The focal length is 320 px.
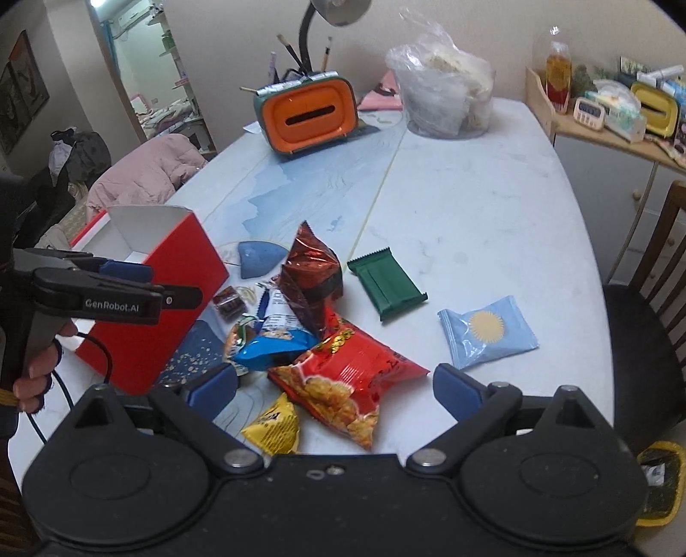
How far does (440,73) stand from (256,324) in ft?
1.732

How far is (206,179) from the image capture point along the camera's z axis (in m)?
0.634

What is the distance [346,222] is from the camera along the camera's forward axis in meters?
0.428

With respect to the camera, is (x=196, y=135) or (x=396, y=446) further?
(x=196, y=135)

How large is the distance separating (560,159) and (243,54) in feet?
3.470

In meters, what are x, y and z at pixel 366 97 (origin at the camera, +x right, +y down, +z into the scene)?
(0.082, -0.534, 0.759)

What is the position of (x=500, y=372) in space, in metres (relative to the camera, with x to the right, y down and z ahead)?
(0.144, 0.071, 0.248)

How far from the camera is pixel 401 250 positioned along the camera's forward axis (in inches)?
14.55

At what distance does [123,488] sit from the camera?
0.040 metres

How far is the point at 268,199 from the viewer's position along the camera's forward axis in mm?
513

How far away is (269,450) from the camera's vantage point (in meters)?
0.216

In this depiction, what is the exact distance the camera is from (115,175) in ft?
3.051

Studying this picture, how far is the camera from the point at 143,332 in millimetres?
296

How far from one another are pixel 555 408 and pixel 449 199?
396mm

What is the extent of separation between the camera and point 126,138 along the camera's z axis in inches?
64.39

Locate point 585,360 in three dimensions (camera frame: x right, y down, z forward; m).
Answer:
(0.235, 0.065, 0.229)

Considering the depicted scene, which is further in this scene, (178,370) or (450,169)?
(450,169)

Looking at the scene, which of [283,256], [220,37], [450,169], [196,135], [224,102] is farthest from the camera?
[196,135]

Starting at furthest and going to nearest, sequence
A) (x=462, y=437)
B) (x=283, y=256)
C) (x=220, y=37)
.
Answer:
(x=220, y=37) → (x=283, y=256) → (x=462, y=437)

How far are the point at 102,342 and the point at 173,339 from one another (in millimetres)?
94

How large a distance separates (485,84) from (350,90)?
260 mm

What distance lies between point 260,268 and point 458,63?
0.516 metres

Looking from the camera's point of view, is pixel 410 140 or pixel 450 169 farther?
pixel 410 140
